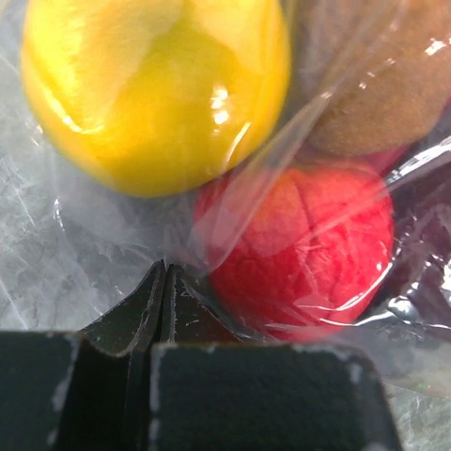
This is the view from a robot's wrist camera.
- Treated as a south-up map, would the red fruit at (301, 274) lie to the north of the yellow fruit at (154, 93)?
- Yes
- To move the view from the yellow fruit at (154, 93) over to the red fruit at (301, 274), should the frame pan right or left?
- Right
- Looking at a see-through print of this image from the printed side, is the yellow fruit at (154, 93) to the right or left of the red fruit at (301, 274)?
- Left
